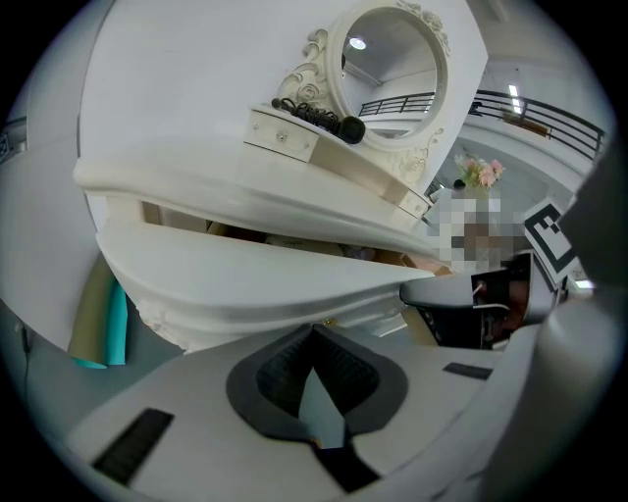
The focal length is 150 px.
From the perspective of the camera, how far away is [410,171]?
52.2 cm

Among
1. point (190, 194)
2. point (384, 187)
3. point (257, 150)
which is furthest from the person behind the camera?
point (384, 187)

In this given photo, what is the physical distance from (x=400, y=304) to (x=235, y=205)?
0.631 ft

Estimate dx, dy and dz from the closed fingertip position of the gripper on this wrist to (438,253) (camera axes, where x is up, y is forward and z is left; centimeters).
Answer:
(4.1, 12.8, -24.0)

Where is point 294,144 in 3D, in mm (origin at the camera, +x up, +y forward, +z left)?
(242, 306, 40)

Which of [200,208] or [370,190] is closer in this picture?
[200,208]

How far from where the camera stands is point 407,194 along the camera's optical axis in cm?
47.5

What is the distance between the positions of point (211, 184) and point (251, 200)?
3.0 cm

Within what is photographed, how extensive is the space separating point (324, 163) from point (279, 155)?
0.151 metres

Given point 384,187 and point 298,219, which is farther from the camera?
point 384,187

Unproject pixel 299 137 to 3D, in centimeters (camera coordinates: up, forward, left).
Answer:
(25.5, 29.7, 2.8)

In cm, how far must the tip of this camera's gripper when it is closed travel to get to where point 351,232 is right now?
7.7

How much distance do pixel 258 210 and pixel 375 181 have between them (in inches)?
19.31

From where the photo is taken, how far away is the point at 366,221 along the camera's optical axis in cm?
14.0

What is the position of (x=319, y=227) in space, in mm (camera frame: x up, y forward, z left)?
(15, 118, -6)

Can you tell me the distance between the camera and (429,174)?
1.881 ft

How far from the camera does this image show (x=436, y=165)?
0.549 meters

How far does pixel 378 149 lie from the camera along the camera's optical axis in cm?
44.7

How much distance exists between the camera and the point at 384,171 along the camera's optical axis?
402 millimetres

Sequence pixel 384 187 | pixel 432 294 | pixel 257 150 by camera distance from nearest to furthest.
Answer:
pixel 432 294 < pixel 257 150 < pixel 384 187

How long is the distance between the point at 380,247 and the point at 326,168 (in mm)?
345

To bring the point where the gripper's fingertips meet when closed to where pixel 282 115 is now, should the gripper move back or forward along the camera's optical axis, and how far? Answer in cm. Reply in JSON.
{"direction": "forward", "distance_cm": 14.3}

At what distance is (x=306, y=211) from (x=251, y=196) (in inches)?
1.60

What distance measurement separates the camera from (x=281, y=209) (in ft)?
0.330

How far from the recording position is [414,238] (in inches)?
7.54

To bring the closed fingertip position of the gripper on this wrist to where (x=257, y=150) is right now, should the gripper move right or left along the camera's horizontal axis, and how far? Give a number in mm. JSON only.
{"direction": "left", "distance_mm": 126}

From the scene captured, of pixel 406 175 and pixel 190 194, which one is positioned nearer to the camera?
pixel 190 194
